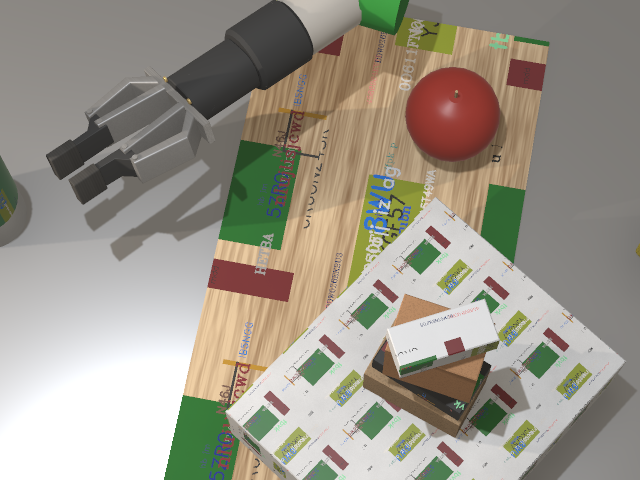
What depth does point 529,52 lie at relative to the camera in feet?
4.520

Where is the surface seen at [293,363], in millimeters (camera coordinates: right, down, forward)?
(-20, 94, 1210)

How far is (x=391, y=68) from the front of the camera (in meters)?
1.374

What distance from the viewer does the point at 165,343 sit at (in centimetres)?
129.8

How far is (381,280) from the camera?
4.037 ft

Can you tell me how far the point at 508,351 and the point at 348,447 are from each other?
14.3cm

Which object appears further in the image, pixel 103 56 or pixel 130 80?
pixel 103 56

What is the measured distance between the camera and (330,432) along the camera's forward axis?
1.192 meters

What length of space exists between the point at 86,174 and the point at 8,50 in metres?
0.257

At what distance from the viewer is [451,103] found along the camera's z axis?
4.214ft

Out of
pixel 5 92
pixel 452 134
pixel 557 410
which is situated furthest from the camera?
pixel 5 92

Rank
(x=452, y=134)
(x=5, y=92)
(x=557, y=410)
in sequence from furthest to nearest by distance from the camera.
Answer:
(x=5, y=92) > (x=452, y=134) > (x=557, y=410)

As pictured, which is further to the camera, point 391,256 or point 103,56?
point 103,56

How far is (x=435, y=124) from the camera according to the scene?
1.287 meters

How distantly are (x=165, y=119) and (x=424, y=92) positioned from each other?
226 millimetres

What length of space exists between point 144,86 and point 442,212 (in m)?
0.252

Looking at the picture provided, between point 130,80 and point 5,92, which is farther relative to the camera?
point 5,92

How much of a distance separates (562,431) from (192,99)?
0.374m

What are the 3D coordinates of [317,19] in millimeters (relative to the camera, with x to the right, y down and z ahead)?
(-2, -171, 1231)

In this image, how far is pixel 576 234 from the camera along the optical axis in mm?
1325

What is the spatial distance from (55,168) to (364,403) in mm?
293

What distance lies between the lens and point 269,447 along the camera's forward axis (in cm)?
118.9

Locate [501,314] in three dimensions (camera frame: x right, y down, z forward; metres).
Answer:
(0.139, 0.057, 1.221)
